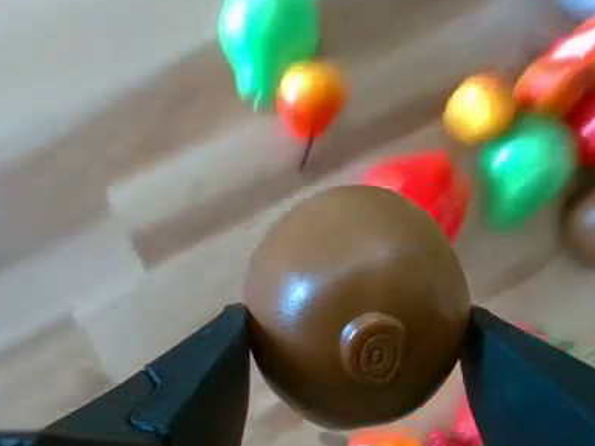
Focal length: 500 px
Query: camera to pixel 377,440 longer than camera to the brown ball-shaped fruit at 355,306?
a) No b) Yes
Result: b
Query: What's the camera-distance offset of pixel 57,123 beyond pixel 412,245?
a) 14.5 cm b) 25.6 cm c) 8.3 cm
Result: a
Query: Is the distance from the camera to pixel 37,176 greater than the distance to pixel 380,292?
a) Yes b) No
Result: a
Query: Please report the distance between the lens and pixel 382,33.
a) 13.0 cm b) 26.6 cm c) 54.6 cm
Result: b
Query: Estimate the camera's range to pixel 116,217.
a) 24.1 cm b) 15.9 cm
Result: a
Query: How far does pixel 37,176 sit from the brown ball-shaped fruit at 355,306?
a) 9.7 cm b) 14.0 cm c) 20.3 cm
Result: c
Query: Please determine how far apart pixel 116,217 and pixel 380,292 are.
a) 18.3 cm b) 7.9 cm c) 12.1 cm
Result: a
